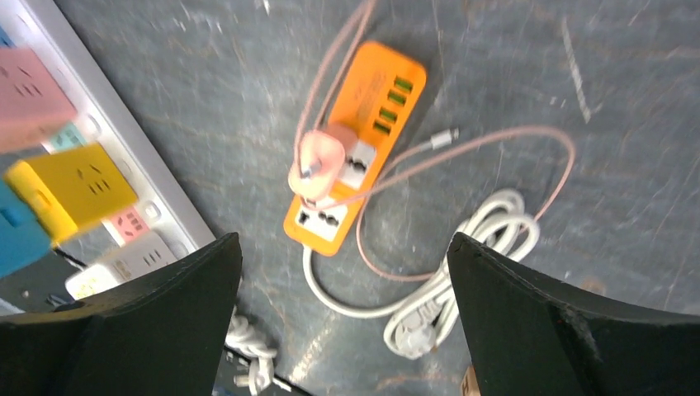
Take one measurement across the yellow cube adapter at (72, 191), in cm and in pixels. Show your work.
Actual size ≈ 5.9 cm
Edge pixels: (51, 155), (93, 227)
Size in pixels = √((93 - 51)² + (227 - 155)²) = 83 px
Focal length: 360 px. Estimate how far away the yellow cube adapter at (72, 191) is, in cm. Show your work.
Distance = focal length · actual size / size in pixels = 360 · 5.9 / 83 = 25.6 cm
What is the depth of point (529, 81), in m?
0.242
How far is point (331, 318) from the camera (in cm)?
35.0
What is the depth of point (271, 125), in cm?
29.1
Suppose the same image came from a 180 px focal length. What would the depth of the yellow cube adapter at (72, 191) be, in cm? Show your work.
Distance = focal length · actual size / size in pixels = 180 · 5.9 / 83 = 12.8 cm
